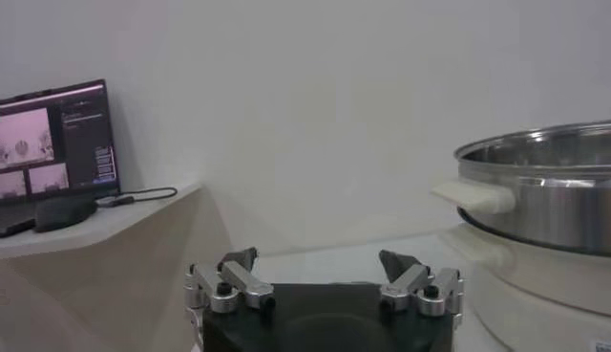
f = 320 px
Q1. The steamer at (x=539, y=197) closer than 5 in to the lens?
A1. No.

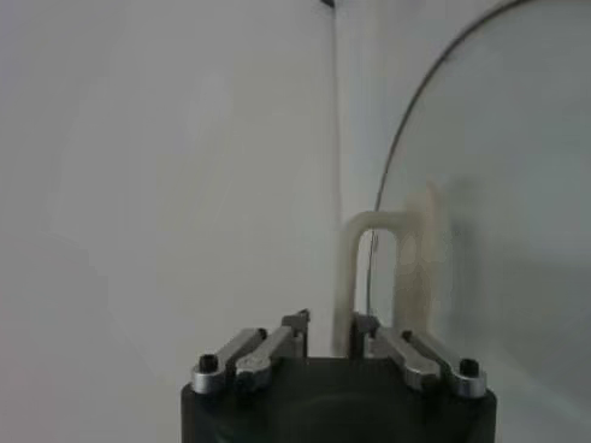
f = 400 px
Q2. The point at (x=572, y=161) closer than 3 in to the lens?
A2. No.

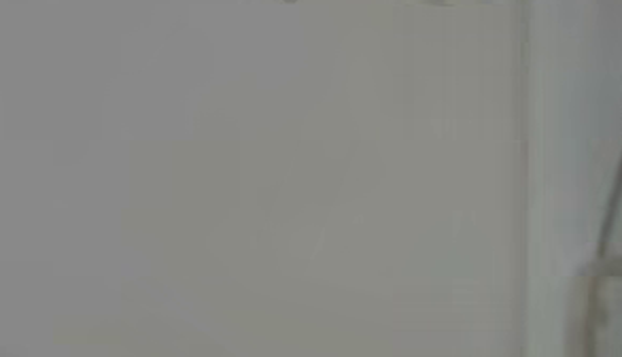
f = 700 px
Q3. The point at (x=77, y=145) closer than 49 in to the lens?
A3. Yes.

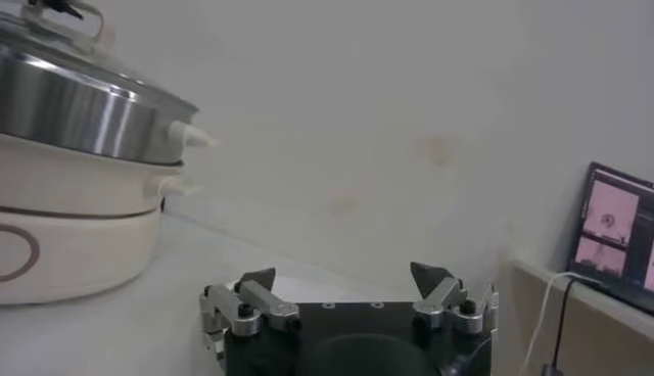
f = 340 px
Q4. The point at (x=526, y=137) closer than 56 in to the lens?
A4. Yes.

